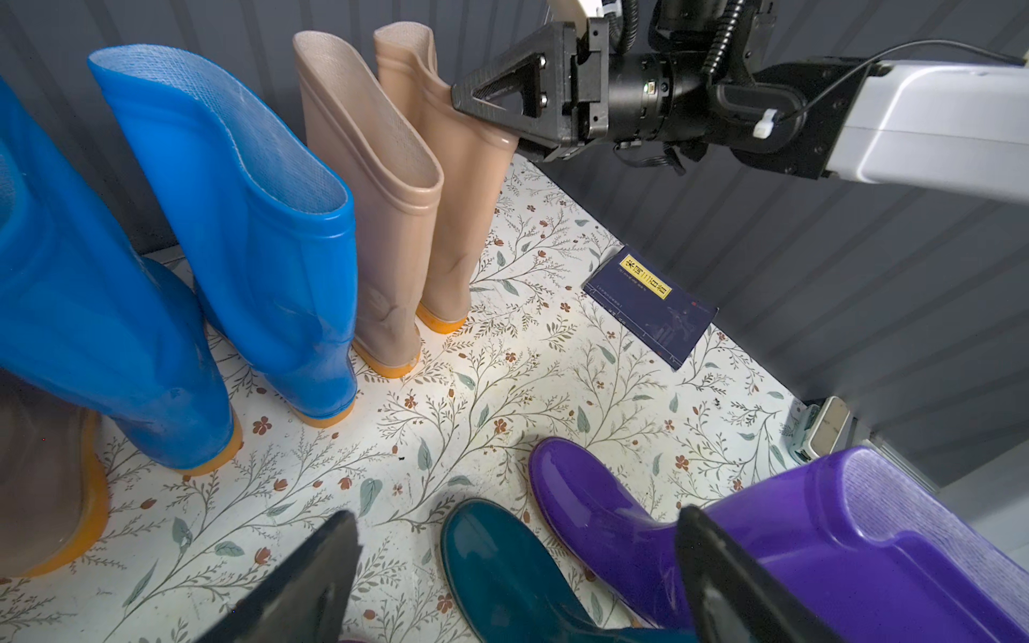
If you had to point to where the bright blue rain boot near column 259, row 208 isn't, would you point right or left of centre?
right
First claim: the bright blue rain boot near column 259, row 208 is not nearer the camera than the dark blue book. Second claim: the dark blue book is not nearer the camera than the bright blue rain boot near column 259, row 208. Which is mistaken, the second claim or the first claim?
the first claim
Were the dark blue book swapped with the wall-side beige boot near column 366, row 141, would the dark blue book move toward the right side of the frame?
no
Suppose the dark blue book and the bright blue rain boot near column 259, row 208 trade spots. Would the dark blue book then be the one farther right in the image?
no
Assuming the dark blue book and the bright blue rain boot near column 259, row 208 were identical in real size, which would cover fewer pixels, the dark blue book or the bright blue rain boot near column 259, row 208?
the dark blue book
